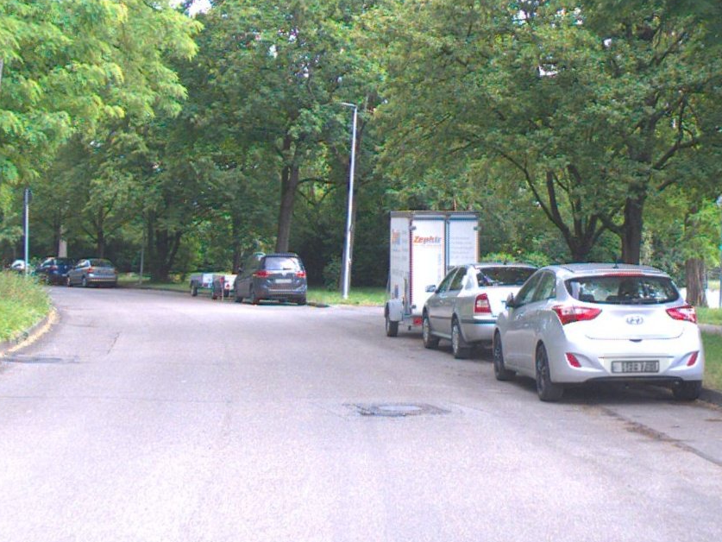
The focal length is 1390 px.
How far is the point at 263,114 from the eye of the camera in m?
48.7

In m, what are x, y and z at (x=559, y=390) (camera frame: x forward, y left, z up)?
(15.13, -2.18, -1.25)

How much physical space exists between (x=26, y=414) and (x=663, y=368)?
21.3 feet

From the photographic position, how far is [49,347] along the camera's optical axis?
23.2 meters

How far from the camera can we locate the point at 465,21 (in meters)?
26.7

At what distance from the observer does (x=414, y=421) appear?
13357mm

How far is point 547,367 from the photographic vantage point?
15347 mm

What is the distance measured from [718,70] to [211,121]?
91.4ft

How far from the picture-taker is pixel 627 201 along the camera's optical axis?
28.5m

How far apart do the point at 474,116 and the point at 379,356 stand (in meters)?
8.56

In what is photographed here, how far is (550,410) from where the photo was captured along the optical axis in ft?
46.9

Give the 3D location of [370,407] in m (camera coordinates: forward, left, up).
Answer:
(14.49, -0.10, -1.35)

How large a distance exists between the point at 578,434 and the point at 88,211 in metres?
69.6

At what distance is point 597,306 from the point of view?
1483cm

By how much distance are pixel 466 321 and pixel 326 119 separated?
25.0m

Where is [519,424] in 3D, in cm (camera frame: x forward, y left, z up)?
(1331, -153, -140)

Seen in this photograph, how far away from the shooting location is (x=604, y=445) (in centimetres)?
1177
